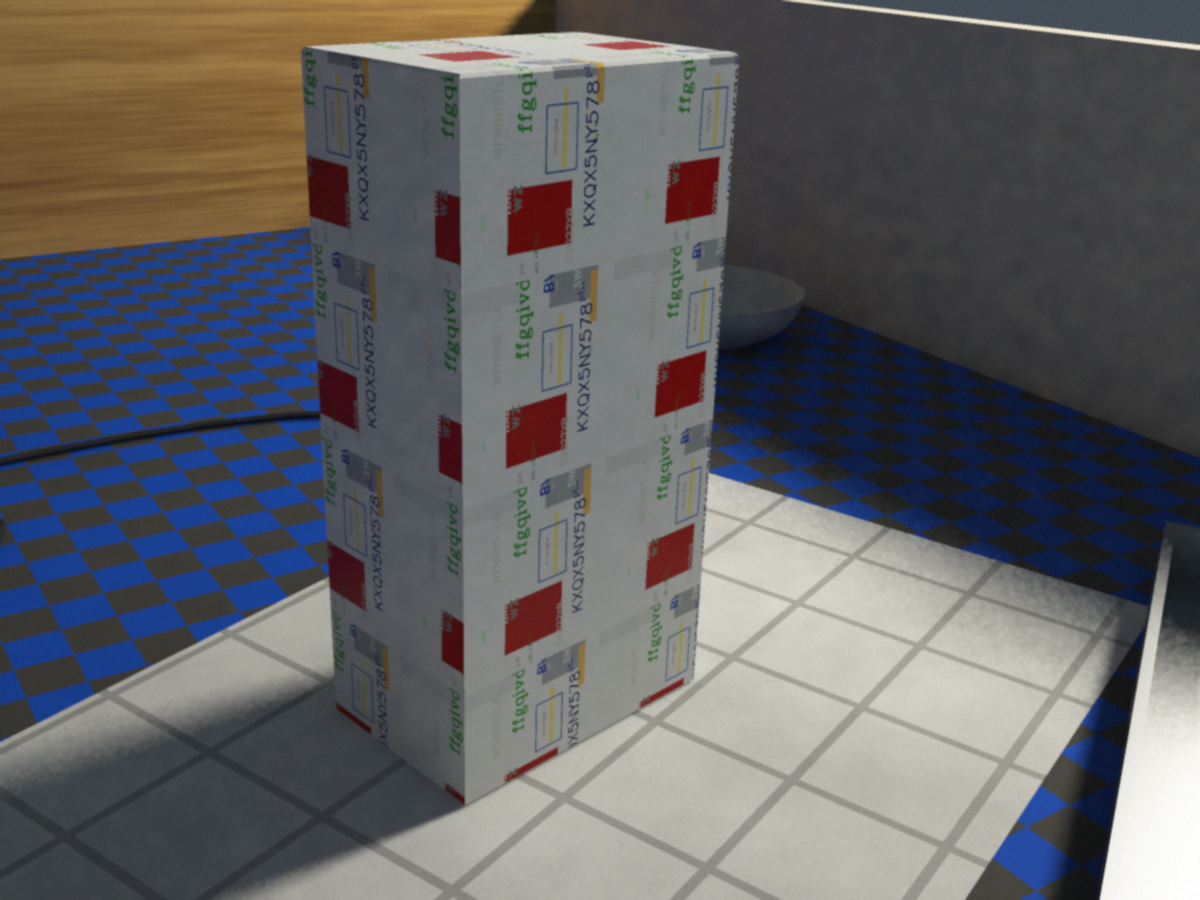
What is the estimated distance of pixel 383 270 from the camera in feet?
0.978

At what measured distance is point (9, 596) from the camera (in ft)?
1.388

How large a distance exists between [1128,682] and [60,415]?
1.449 feet

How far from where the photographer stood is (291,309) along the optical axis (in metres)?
0.724

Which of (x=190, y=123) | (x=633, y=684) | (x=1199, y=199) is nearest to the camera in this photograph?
(x=633, y=684)

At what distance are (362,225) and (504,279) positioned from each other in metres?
0.039

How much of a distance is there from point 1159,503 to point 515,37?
33.5 centimetres

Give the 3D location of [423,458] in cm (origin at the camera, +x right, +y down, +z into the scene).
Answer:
(-4.2, 0.2, 30.6)

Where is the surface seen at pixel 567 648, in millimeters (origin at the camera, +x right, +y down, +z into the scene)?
(-9, 52, 342)

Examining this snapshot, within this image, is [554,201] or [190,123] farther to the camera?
[190,123]

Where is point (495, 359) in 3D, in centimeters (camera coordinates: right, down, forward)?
(-2.4, -2.0, 29.2)

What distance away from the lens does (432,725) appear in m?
0.334

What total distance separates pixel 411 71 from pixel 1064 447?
396 mm

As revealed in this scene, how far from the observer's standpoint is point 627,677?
36.6cm

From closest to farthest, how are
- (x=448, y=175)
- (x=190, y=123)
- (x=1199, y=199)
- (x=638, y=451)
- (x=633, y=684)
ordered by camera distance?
1. (x=448, y=175)
2. (x=638, y=451)
3. (x=633, y=684)
4. (x=1199, y=199)
5. (x=190, y=123)

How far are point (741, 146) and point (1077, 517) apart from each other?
1.248ft

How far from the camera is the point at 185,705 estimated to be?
370 mm

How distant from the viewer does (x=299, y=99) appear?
0.868 metres

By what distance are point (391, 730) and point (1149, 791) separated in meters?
0.202

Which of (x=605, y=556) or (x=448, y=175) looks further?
(x=605, y=556)

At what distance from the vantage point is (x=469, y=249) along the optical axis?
0.910 ft

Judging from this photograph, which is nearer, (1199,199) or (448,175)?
(448,175)

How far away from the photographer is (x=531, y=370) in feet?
0.990
